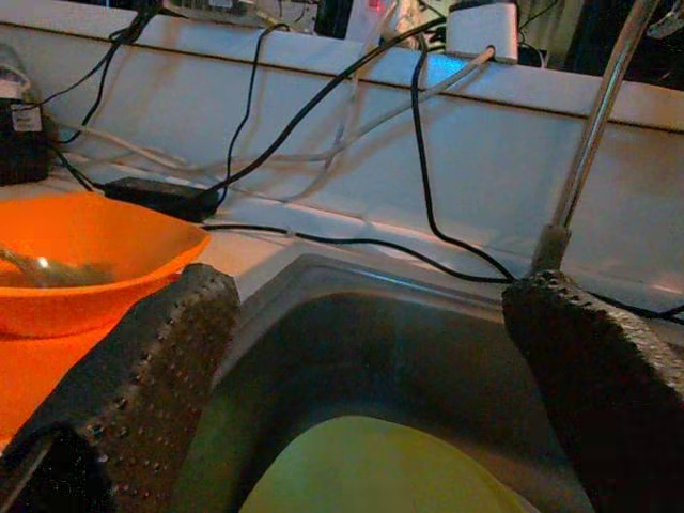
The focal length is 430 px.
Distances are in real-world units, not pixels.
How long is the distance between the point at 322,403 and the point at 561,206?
318 mm

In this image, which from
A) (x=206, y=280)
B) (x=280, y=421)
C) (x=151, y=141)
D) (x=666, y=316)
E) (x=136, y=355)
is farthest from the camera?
(x=151, y=141)

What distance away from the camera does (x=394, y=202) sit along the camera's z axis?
52.7 cm

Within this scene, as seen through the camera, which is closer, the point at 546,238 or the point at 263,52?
the point at 546,238

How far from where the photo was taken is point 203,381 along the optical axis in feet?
0.255

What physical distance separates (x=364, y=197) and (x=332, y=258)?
0.088 meters

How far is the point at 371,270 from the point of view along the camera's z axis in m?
0.491

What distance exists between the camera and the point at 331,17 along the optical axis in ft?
1.742

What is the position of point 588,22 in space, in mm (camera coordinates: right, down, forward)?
(293, -271, 504)

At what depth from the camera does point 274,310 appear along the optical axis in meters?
0.394

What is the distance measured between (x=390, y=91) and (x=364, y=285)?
22.0cm

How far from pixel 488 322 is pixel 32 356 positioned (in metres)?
0.388

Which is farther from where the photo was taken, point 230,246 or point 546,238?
point 230,246

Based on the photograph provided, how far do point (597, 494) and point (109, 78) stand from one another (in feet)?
2.232

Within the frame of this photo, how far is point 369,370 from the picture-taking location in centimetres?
47.6

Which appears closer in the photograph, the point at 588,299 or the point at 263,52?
the point at 588,299

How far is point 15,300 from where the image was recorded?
0.227 meters

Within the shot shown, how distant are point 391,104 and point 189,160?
0.281m

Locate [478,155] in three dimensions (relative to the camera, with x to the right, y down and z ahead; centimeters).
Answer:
(15.3, -10.7, 47.6)

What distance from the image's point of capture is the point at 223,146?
555 mm

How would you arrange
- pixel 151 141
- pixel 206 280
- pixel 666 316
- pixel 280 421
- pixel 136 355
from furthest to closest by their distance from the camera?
pixel 151 141 > pixel 666 316 > pixel 280 421 > pixel 206 280 > pixel 136 355

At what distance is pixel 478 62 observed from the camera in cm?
41.5

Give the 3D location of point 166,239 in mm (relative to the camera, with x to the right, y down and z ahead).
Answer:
(-147, -9, 358)
